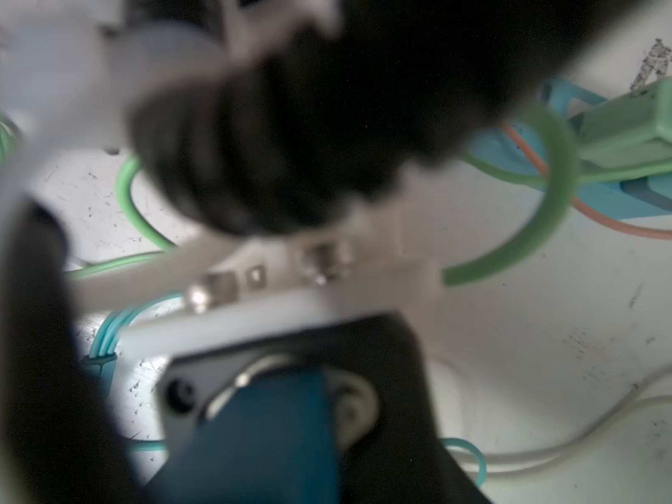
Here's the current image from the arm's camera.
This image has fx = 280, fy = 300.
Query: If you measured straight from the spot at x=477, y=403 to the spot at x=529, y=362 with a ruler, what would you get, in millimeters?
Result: 46 millimeters
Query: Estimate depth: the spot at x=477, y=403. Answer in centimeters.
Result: 20.3 centimeters
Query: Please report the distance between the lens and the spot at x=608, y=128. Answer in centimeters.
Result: 15.0 centimeters
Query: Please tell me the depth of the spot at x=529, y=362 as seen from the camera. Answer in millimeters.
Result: 212 millimeters
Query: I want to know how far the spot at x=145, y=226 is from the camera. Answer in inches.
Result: 6.0 inches
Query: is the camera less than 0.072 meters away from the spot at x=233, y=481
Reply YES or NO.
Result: YES
